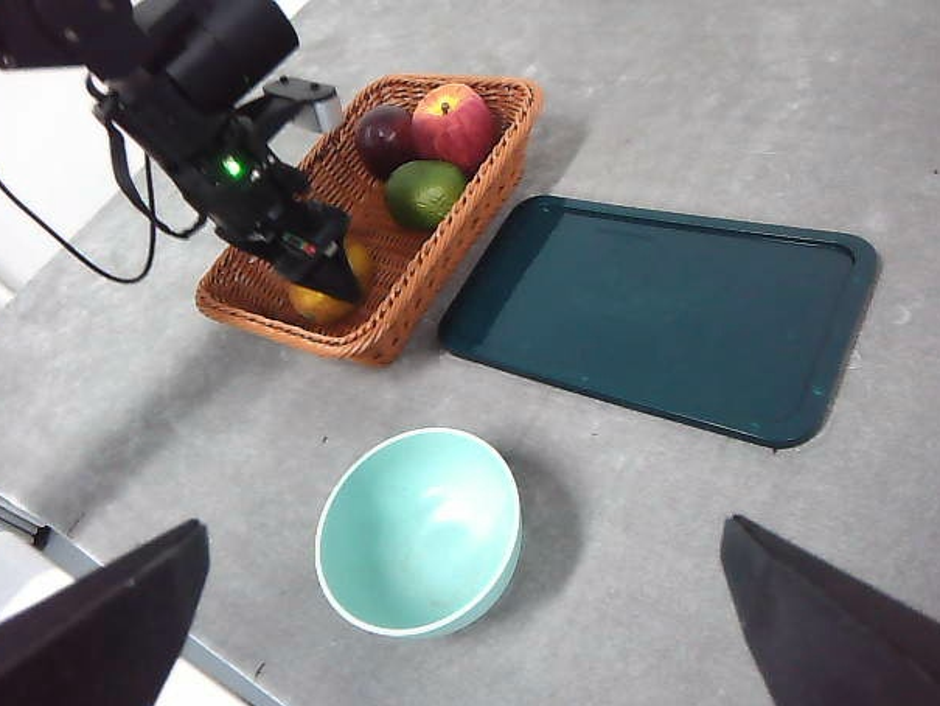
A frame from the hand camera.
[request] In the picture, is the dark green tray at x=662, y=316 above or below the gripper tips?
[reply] Above
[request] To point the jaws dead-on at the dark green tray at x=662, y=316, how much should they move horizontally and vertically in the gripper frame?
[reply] 0.13m right and 0.06m down
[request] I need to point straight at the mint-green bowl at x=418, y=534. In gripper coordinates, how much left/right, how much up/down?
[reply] 0.03m left and 0.18m down
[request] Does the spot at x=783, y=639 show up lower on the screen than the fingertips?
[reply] Yes
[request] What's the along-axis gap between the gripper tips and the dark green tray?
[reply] About 0.35m
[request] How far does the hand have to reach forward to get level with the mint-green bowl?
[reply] About 0.26m
